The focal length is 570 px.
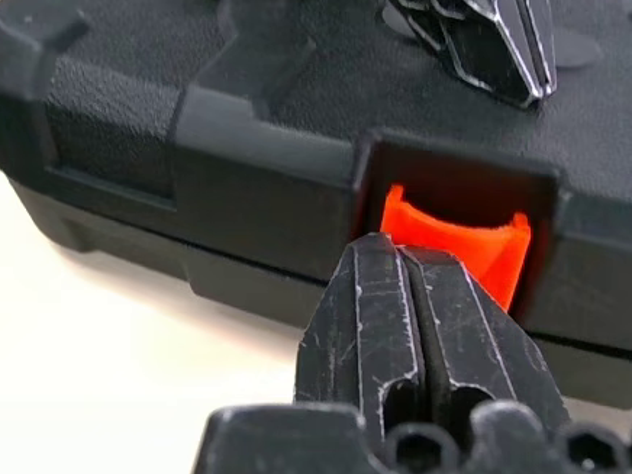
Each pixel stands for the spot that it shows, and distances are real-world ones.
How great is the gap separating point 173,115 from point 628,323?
0.107 m

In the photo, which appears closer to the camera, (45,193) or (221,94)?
(221,94)

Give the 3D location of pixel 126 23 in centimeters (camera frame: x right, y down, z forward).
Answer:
(-4.7, -5.4, 14.7)

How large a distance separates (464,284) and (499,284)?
0.041 m

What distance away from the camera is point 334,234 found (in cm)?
12.6

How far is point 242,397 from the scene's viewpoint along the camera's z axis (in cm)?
14.3

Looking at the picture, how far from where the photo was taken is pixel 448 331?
0.068 metres

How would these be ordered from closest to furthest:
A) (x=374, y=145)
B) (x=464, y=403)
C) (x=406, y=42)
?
(x=464, y=403) < (x=374, y=145) < (x=406, y=42)

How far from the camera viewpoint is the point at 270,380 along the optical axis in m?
0.147

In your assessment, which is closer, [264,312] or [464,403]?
[464,403]

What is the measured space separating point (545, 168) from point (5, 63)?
124 millimetres

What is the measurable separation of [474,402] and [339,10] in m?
0.126

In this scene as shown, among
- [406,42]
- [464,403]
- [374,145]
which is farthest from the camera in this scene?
[406,42]

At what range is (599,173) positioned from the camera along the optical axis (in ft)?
0.373

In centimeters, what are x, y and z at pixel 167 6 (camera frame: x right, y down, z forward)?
(-3.9, -6.2, 15.5)

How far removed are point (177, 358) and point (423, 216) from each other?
0.076m

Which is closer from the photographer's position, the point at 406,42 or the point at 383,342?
the point at 383,342

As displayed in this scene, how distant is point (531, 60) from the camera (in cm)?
12.5

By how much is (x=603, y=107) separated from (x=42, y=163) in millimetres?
136

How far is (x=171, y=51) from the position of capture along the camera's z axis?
0.455 feet

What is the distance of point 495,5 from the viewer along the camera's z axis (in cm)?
12.0

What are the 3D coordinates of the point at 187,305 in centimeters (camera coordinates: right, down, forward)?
(-3.6, 1.9, 16.2)

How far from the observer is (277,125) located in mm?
121
